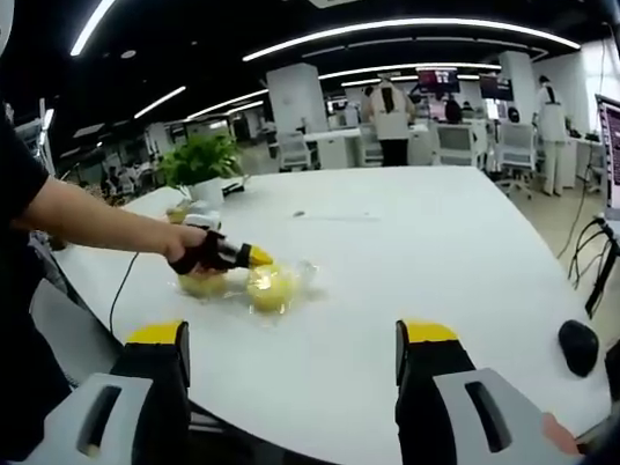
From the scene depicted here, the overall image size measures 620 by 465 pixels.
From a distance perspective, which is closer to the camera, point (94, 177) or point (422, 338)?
point (422, 338)

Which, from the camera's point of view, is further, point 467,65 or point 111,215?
point 467,65

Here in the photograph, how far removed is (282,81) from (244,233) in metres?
5.407

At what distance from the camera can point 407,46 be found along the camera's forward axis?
4217 millimetres

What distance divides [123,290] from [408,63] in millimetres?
6847

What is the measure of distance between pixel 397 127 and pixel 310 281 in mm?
2546

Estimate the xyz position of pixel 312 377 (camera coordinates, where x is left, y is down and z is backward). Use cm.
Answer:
(-0.7, 18.2, -26.7)

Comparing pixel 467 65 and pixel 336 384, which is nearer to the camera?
pixel 336 384

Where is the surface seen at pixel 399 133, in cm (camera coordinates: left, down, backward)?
(-102.7, -109.1, -246.1)

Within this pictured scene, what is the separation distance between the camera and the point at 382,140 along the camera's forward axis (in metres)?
2.592

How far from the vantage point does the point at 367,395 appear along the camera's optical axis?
232 mm

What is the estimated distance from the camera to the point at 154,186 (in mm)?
4650

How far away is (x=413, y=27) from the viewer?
3.142 m

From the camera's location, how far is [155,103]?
160.09 inches

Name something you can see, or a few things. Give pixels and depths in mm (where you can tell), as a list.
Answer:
- wide white table (405,279): 406 mm
- potted green plant (201,163): 842 mm
- black computer mouse (578,346)

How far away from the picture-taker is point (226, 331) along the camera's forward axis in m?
0.356

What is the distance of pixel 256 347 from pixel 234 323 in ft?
0.237

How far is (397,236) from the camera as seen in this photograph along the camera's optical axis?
0.540 metres
